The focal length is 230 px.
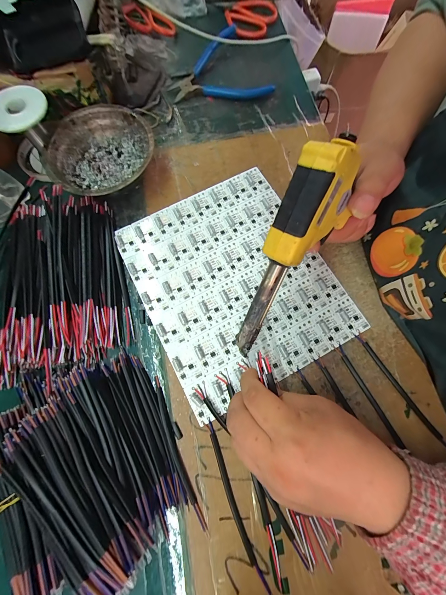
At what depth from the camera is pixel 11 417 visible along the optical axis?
0.212 m

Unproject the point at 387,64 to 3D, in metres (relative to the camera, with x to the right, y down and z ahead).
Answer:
(0.189, -0.267, 0.267)

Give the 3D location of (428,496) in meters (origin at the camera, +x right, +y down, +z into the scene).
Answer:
(0.131, 0.127, 0.149)

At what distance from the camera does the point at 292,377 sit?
23.7 centimetres

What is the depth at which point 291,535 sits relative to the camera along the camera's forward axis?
0.660 ft

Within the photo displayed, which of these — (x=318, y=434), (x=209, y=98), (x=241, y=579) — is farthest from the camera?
(x=209, y=98)

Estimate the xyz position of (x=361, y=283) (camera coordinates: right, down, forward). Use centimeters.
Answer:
(15.6, -1.6, 26.3)

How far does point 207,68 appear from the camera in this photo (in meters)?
0.348

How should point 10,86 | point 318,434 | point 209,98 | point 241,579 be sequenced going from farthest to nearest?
point 209,98, point 10,86, point 241,579, point 318,434

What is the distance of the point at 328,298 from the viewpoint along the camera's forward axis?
0.847 feet

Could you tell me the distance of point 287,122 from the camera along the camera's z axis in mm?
327

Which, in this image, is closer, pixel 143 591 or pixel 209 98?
pixel 143 591

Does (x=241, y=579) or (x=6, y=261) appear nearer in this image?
(x=241, y=579)

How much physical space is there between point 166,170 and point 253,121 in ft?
0.475

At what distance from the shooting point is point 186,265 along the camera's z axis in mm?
270

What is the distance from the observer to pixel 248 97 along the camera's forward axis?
33.6cm

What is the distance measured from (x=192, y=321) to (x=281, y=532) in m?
0.203

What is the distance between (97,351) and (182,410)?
10.8 centimetres

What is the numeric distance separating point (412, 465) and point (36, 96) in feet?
1.634

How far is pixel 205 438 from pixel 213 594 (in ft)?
0.373

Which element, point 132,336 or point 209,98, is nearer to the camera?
point 132,336

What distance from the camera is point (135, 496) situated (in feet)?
0.637

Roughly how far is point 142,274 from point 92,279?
52mm
